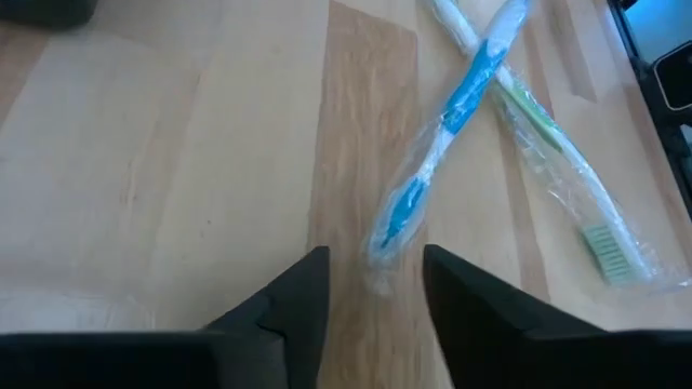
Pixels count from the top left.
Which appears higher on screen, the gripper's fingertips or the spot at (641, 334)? The gripper's fingertips
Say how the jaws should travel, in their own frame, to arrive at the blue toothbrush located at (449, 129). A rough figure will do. Right 3 cm, up 3 cm and forward 5 cm
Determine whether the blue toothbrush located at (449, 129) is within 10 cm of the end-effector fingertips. Yes
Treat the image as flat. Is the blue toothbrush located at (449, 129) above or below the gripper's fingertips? Above
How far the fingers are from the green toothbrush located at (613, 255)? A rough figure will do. ~13 cm
